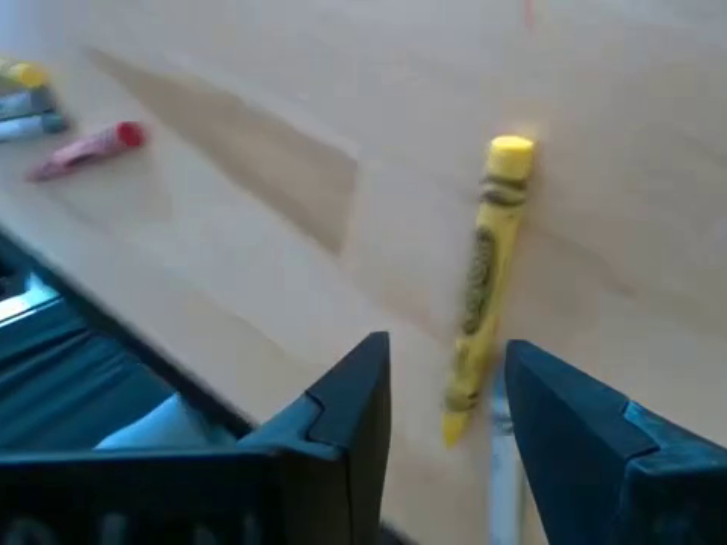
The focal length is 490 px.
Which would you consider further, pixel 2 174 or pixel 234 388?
pixel 2 174

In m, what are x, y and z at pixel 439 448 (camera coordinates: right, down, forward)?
(0.025, 0.057, 0.156)

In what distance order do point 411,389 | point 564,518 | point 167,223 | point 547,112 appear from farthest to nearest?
point 167,223, point 411,389, point 547,112, point 564,518

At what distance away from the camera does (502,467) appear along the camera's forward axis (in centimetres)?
14.1

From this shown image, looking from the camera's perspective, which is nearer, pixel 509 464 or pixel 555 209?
pixel 555 209

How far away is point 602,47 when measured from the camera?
3.39 inches

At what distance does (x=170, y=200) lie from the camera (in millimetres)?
185

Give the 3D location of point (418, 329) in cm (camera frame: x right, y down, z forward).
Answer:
(1.6, 1.6, 14.0)

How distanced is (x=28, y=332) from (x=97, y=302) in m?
2.18

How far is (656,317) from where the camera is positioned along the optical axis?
9.9cm

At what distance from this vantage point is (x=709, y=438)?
0.336 feet

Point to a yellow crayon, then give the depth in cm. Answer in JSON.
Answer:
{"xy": [480, 283], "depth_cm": 11.6}

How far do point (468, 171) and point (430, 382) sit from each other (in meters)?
0.07

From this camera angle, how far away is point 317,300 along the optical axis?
16.0cm

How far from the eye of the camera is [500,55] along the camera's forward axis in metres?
0.10

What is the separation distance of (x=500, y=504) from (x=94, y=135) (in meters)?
0.19

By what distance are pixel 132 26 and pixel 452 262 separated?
0.405 feet

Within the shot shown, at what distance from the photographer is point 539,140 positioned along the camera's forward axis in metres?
0.10
